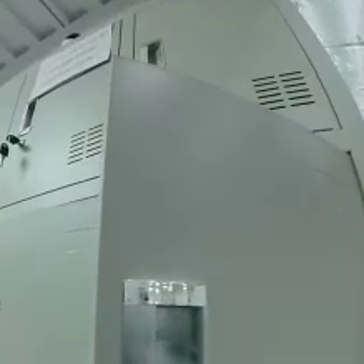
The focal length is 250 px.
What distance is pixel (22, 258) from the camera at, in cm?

Maybe 32.9 cm.

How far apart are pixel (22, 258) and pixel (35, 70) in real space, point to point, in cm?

The distance is about 52.1 cm.

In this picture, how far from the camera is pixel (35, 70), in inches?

Roughly 23.8 in.

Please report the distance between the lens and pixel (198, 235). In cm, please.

It's about 13.0 cm away.

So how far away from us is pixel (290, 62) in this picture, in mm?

Estimated at 355 mm.

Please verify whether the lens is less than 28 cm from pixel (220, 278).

yep

